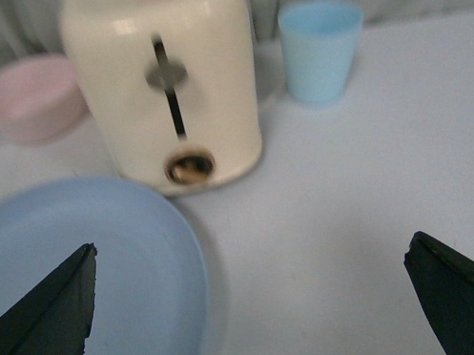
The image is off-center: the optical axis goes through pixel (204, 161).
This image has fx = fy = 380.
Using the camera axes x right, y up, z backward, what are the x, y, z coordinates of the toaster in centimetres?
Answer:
-2.9, 7.2, -24.0
